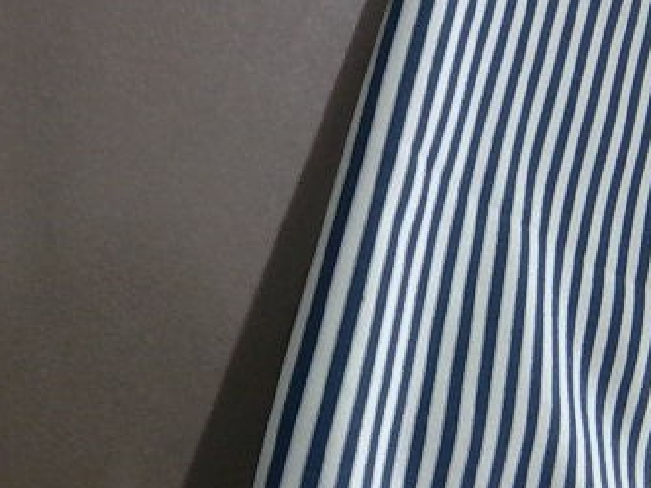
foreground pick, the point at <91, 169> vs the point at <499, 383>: the point at <91, 169>
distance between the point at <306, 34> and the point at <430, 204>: 4.2 cm
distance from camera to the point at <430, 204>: 18.6 cm
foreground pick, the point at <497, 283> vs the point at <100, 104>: the point at <100, 104>
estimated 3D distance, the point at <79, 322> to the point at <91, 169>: 2.6 cm
